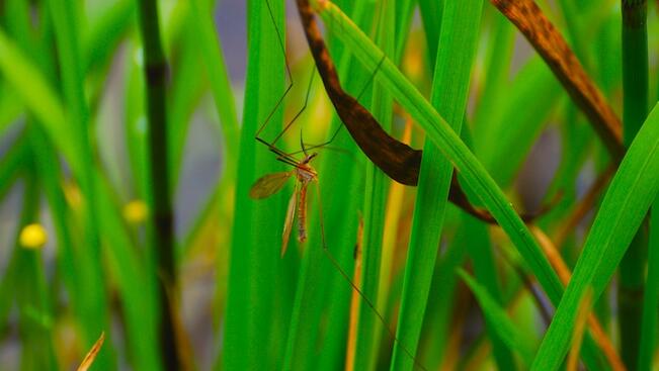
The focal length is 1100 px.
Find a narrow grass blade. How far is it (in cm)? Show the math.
Location: (500, 319)
Endpoints: (460, 269), (532, 360)
Apparent size = √((532 − 460)² + (360 − 269)²) = 116 px
Physical size ≈ 2.7 cm
Distance = focal length × physical size ÷ apparent size = 1100 × 2.7 ÷ 116 = 25.6 cm
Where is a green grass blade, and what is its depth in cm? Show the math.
Location: (450, 152)
Endpoints: (329, 3), (593, 364)
Apparent size = √((593 − 329)² + (364 − 3)²) = 447 px
Physical size ≈ 8.0 cm
Distance = focal length × physical size ÷ apparent size = 1100 × 8.0 ÷ 447 = 19.7 cm
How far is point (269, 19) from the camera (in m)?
0.21
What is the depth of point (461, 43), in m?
0.20
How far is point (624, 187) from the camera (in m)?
0.20
